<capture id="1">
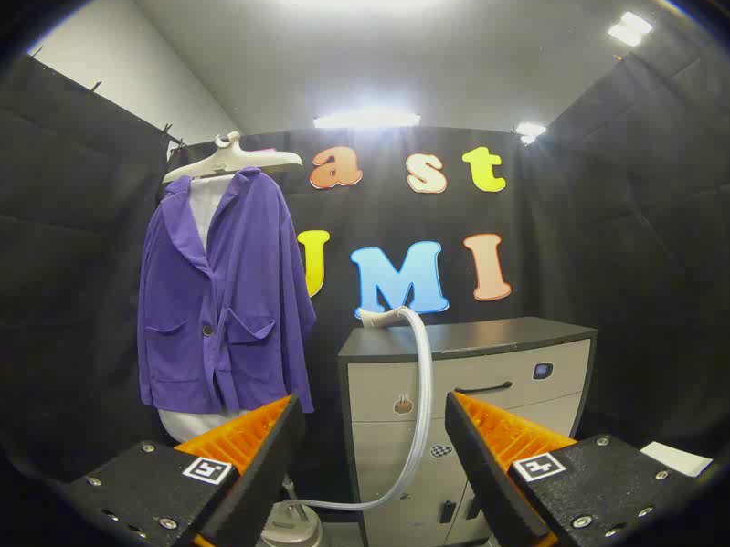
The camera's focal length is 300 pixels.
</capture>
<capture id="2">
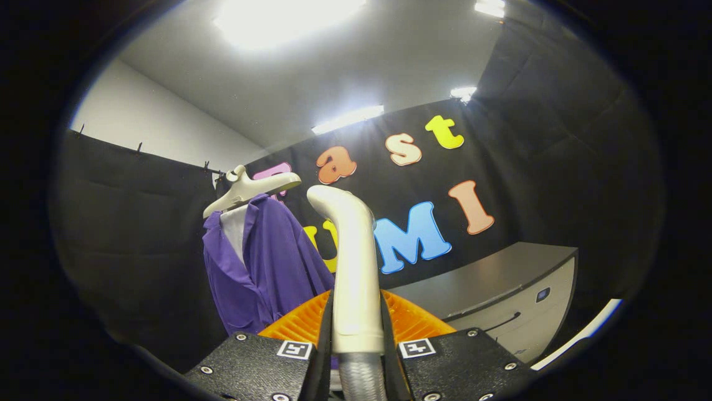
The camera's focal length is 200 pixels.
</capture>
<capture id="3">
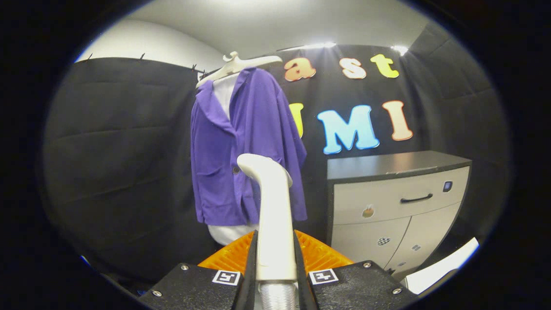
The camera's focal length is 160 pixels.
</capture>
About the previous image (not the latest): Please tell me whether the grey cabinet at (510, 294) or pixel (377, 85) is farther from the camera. pixel (377, 85)
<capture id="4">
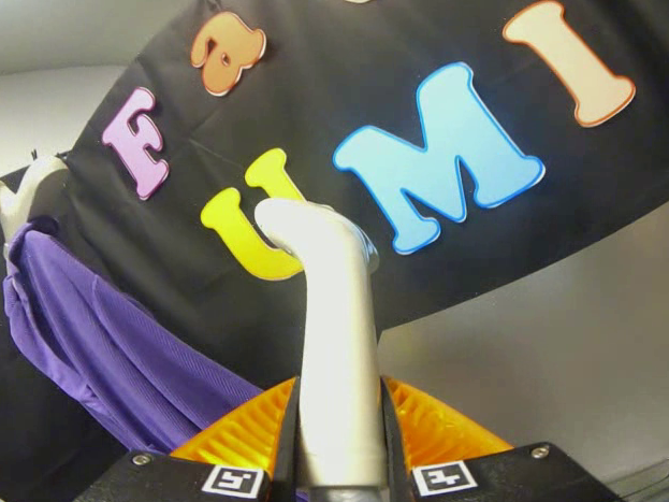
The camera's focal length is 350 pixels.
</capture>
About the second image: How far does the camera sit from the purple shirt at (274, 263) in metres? 0.43
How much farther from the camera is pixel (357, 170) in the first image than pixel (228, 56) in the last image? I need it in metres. 0.51
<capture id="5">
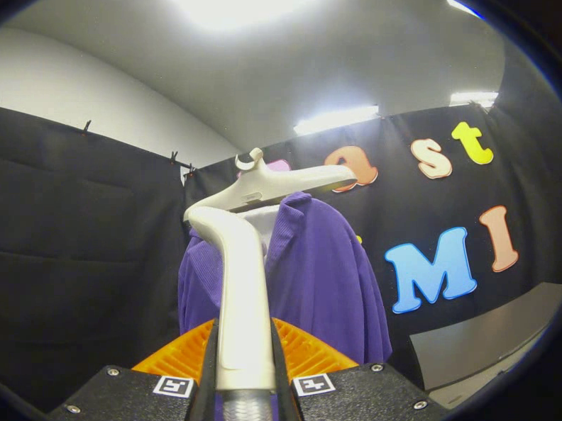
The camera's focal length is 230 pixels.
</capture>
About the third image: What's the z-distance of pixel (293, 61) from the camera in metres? 1.03
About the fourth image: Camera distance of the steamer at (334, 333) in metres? 0.12
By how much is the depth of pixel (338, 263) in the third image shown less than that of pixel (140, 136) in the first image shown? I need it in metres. 0.93
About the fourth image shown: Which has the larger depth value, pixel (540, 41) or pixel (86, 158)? pixel (86, 158)
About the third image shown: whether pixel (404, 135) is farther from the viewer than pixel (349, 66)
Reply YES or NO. NO
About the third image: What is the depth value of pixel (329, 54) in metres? 0.93
